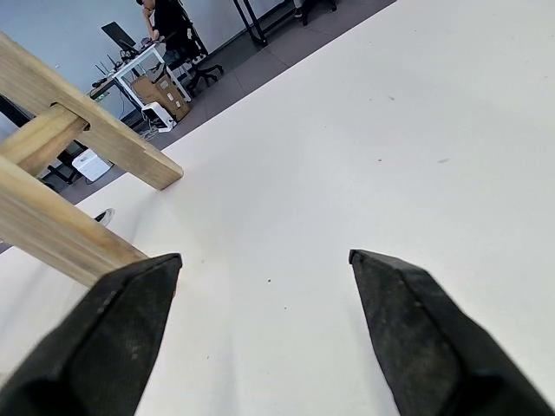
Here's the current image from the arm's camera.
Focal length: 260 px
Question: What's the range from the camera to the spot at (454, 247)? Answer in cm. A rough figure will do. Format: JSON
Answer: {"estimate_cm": 13}

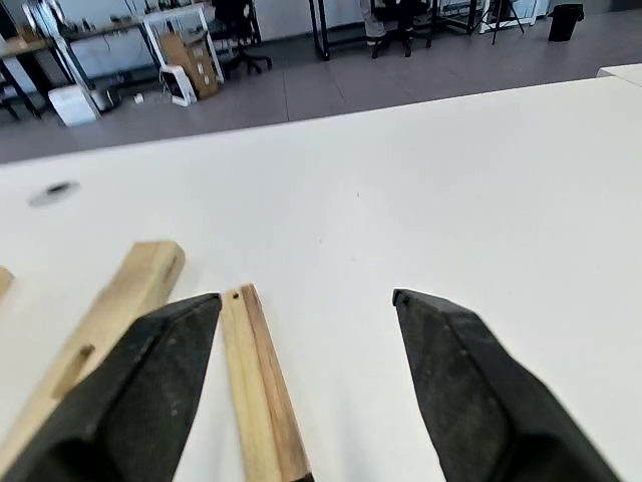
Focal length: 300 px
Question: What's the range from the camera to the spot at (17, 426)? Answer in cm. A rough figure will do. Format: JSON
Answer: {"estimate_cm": 16}

